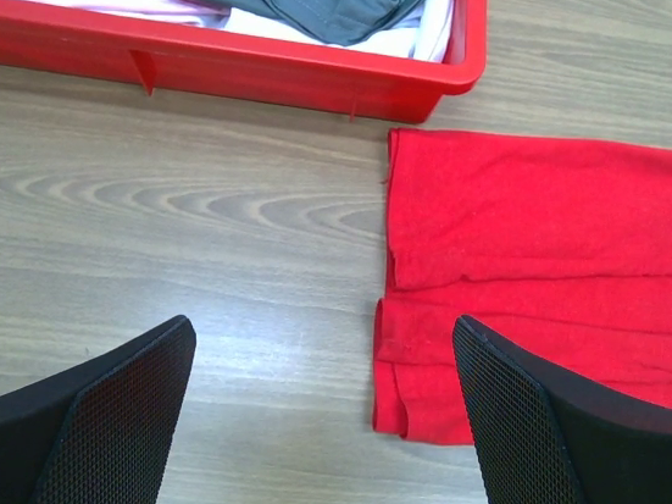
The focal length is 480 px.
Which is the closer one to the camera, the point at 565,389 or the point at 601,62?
the point at 565,389

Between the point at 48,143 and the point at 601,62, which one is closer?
the point at 48,143

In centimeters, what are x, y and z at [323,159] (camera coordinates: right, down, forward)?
(-0.9, -6.8, 35.3)

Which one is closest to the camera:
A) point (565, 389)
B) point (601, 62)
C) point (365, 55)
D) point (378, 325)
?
point (565, 389)

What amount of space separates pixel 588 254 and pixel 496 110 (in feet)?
0.43

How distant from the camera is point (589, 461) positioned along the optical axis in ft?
0.22

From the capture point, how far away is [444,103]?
0.38 meters

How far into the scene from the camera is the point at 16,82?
34.8 centimetres

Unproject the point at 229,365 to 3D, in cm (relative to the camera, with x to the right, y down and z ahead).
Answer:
(-6.8, 7.3, 30.6)

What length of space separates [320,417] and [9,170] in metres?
0.27

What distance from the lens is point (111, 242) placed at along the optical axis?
0.32m

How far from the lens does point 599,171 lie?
0.36 m

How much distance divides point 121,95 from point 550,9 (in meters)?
0.36

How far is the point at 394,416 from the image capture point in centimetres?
29.9

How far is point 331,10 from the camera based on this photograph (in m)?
0.32

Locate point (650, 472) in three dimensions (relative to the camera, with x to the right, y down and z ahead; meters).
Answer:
(0.037, 0.026, 0.054)

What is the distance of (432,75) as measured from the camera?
288mm

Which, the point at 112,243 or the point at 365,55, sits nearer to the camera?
the point at 365,55

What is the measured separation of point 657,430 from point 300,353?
264 millimetres

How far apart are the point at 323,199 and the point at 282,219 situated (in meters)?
0.03

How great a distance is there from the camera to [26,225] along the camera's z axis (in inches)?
12.58

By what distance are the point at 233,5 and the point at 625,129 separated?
31.7 cm

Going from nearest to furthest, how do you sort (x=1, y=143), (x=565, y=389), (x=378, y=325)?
(x=565, y=389)
(x=378, y=325)
(x=1, y=143)
